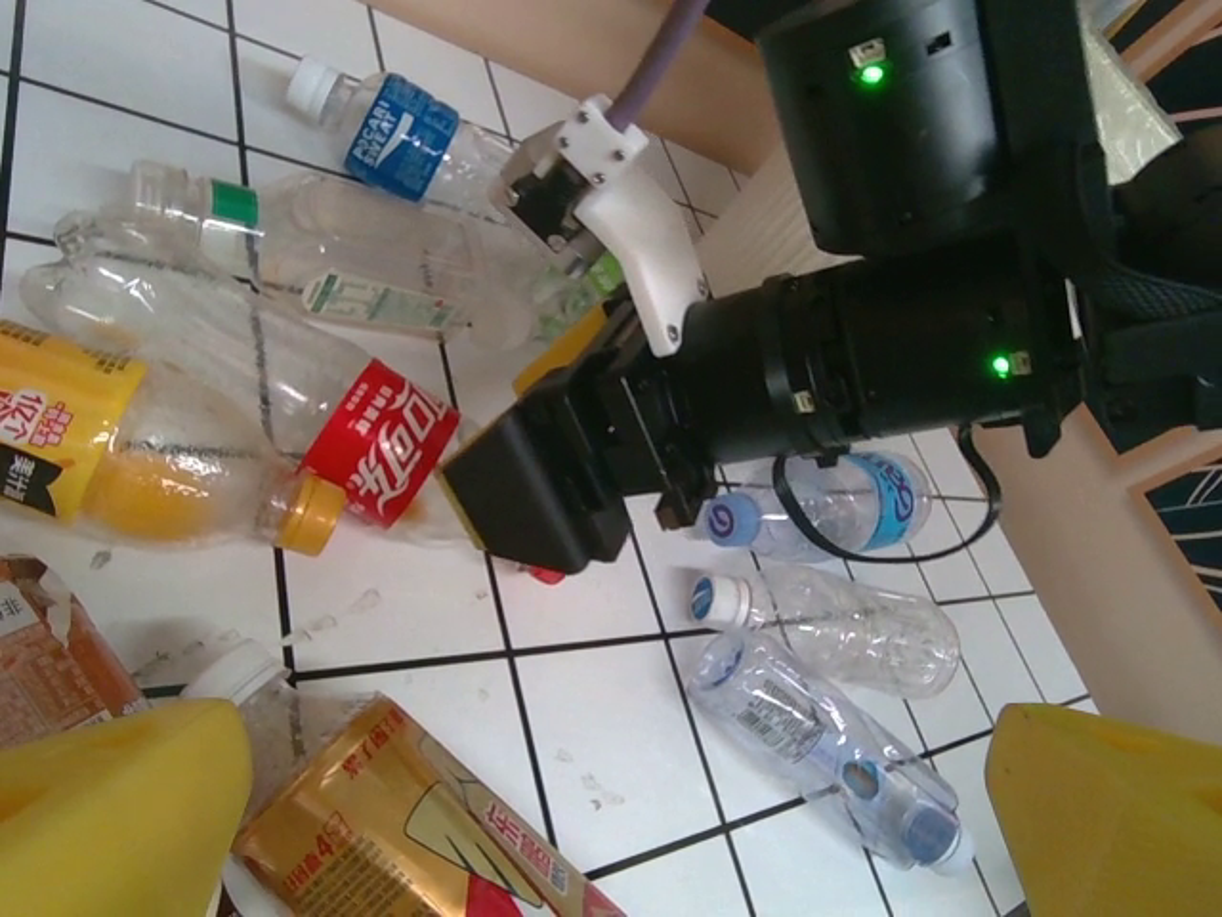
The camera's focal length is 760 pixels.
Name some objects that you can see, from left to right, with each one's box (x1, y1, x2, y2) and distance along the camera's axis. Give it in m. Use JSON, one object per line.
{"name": "clear plastic bottle", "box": [0, 321, 344, 556], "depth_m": 0.245}
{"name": "brown drink carton", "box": [0, 556, 147, 749], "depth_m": 0.202}
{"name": "clear plastic bottle", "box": [21, 214, 466, 544], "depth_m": 0.363}
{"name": "clear plastic bottle", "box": [128, 160, 544, 350], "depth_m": 0.374}
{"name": "clear plastic bottle", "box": [181, 640, 376, 825], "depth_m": 0.272}
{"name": "clear plastic bottle", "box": [286, 57, 512, 222], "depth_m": 0.420}
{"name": "clear plastic bottle", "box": [687, 630, 974, 875], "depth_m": 0.374}
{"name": "clear plastic bottle", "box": [691, 565, 960, 699], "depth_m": 0.519}
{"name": "clear plastic bottle", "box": [697, 453, 932, 564], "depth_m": 0.485}

